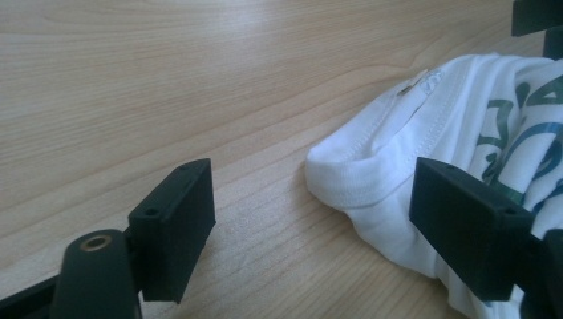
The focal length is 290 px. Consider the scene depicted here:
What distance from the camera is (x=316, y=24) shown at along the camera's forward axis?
0.202m

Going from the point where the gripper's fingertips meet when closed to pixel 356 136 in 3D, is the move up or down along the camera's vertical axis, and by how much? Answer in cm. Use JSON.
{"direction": "up", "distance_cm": 1.9}

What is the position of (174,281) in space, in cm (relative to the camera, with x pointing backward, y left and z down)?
(-6.8, 2.5, 2.9)

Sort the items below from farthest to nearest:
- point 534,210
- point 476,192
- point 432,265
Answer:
point 432,265
point 534,210
point 476,192

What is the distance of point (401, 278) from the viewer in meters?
0.128

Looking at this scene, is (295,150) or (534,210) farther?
(295,150)

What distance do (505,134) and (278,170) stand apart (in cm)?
9.4

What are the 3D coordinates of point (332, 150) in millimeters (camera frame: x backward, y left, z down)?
(-138, -24, -4)

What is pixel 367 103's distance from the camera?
0.176 metres

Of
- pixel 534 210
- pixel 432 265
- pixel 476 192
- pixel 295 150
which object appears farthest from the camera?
pixel 295 150

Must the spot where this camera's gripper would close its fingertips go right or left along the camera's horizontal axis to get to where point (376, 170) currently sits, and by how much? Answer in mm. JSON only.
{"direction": "right", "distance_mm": 28}

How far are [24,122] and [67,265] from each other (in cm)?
10.7

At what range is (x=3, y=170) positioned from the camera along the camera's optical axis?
0.115m

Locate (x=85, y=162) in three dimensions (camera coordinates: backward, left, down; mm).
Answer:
(-123, 85, 1)

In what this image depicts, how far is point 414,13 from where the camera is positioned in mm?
236

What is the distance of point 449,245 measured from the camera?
8.1 cm

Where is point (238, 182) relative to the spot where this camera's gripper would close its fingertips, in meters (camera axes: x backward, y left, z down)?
(-0.020, 0.030, 0.003)

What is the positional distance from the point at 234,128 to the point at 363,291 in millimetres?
97

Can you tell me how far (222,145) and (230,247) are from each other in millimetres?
49

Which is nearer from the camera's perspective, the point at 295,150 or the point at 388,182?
the point at 388,182

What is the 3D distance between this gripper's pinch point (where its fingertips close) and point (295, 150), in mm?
37

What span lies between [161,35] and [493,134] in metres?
0.174

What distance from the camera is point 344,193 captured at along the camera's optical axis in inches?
4.45

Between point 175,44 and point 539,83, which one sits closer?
point 539,83

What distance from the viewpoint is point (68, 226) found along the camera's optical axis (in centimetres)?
11.1

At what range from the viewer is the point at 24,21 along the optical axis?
15.2 cm

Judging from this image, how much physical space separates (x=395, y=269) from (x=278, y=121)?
91 millimetres
